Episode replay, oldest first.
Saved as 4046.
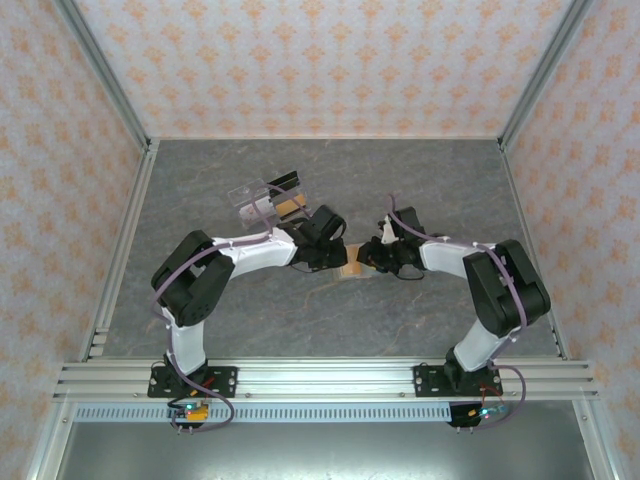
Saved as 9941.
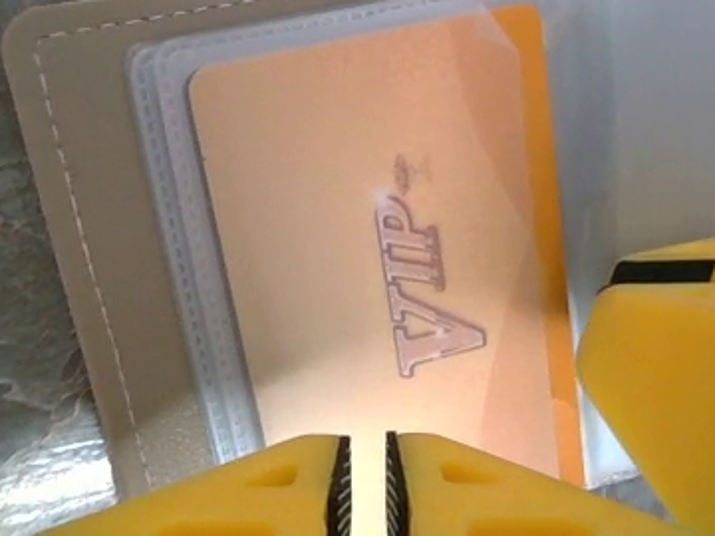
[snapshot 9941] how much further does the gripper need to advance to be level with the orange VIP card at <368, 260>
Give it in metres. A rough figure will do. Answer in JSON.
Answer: {"value_m": 0.03}
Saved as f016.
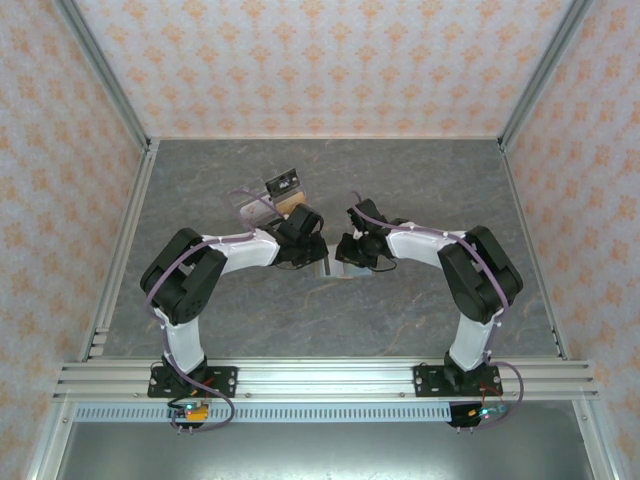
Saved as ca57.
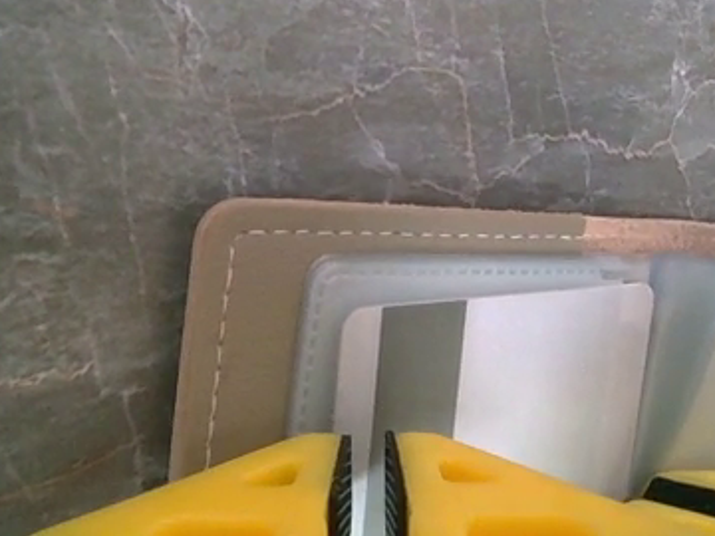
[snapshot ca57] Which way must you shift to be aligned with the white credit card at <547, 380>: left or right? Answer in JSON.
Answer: {"value": "right"}
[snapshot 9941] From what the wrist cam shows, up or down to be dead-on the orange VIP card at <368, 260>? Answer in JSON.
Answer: {"value": "up"}
